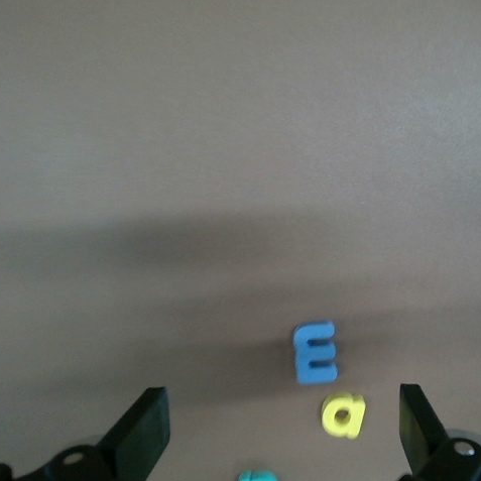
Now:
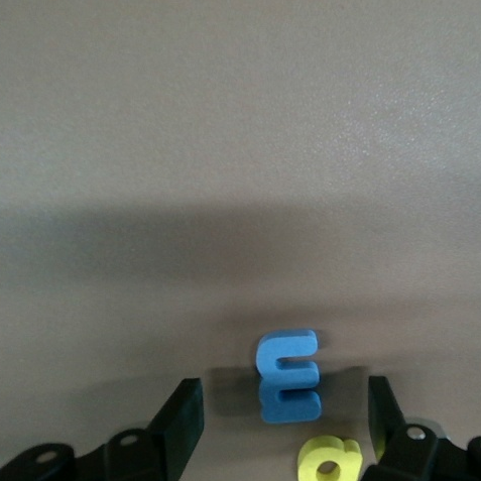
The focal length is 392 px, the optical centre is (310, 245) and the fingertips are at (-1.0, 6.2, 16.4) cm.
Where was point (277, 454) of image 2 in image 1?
[305, 398]
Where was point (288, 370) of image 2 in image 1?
[315, 348]
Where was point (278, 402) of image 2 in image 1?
[308, 369]
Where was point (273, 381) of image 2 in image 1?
[304, 355]
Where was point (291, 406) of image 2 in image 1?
[317, 371]
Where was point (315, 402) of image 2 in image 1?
[333, 369]
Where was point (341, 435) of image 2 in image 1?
[352, 391]
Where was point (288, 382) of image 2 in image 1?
[315, 357]
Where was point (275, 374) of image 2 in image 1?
[306, 350]
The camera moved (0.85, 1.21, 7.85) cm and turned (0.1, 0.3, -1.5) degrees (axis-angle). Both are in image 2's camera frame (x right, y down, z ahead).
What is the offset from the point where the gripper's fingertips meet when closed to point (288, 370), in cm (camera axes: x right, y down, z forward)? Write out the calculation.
Same point in image 1: (315, 348)
Lens distortion: small
Without the rotation = (315, 348) rotated by (-0.1, -0.3, 1.5) degrees = (310, 349)
Shift in x = 310 - 288 = 22 px
Pixels from centre = 310 - 310 = 0 px
Depth = (focal length · move right - pixels from centre · move ahead) / shift = (392 · 0.85 - 0 · 7.85) / 22 = (333.2 - 0) / 22 = 333.2 / 22 = 15.1 cm
Right of the camera = (x - centre x) · depth / focal length = (288 - 310) · 15.1 / 392 = -0.8 cm
Down from the camera = (y - centre y) · depth / focal length = (370 - 245) · 15.1 / 392 = 4.8 cm
From the fingertips = (right, down, depth) - fingertips = (-0.8, 4.8, 15.1) - (-1.0, 6.2, 16.4) = (0.2, -1.4, -1.3) cm
Would closing now pinch that exact spot? maybe
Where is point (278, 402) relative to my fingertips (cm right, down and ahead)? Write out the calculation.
Same point in image 1: (308, 369)
Lens distortion: small
Without the rotation = (308, 369) rotated by (-0.1, -0.3, 1.5) degrees = (303, 370)
Shift in y = 370 - 402 = -32 px
Pixels from centre = 370 - 245 = 125 px
Depth = (focal length · move down - pixels from centre · move ahead) / shift = (392 · 1.21 - 125 · 7.85) / (-32) = (474.32 - 981.25) / (-32) = -506.93 / (-32) = 15.8 cm
Right of the camera = (x - centre x) · depth / focal length = (278 - 310) · 15.8 / 392 = -1.3 cm
Down from the camera = (y - centre y) · depth / focal length = (402 - 245) · 15.8 / 392 = 6.3 cm
From the fingertips = (right, down, depth) - fingertips = (-1.3, 6.3, 15.8) - (-1.0, 6.2, 16.4) = (-0.3, 0.1, -0.6) cm
Would closing now pinch that exact spot? yes
